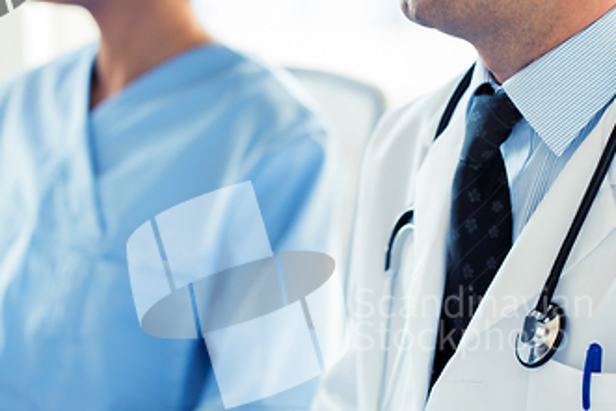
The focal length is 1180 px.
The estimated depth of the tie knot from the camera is 34 inches.
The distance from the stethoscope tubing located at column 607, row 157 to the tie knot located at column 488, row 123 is 4 inches.
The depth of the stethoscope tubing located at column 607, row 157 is 31 inches.
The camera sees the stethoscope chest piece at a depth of 30 inches.
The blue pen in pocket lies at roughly 30 inches from the camera.
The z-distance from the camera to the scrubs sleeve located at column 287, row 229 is 41 inches.
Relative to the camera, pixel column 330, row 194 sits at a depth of 42 inches.
